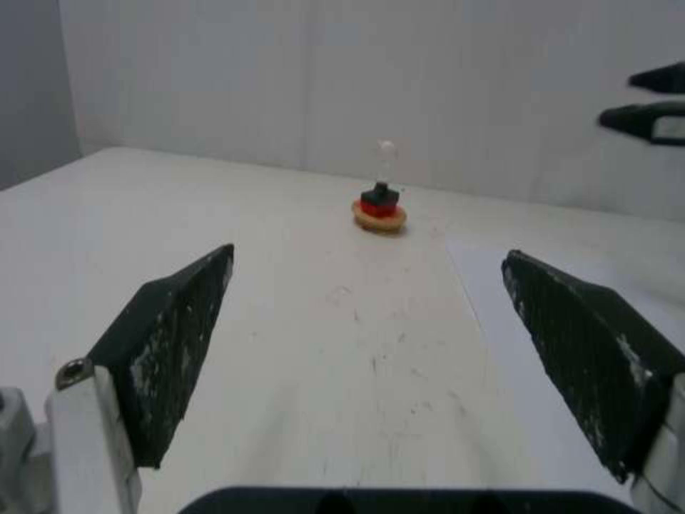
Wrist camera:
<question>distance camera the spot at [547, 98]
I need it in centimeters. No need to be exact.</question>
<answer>Somewhere near 53 cm.</answer>
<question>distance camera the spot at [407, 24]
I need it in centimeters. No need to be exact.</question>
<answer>Somewhere near 51 cm.</answer>
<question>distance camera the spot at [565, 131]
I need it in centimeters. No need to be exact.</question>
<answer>Somewhere near 55 cm.</answer>
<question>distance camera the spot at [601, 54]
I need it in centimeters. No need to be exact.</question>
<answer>Somewhere near 51 cm.</answer>
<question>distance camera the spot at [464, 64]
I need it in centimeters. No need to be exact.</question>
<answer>Somewhere near 52 cm.</answer>
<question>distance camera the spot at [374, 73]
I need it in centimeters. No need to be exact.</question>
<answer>Somewhere near 54 cm.</answer>
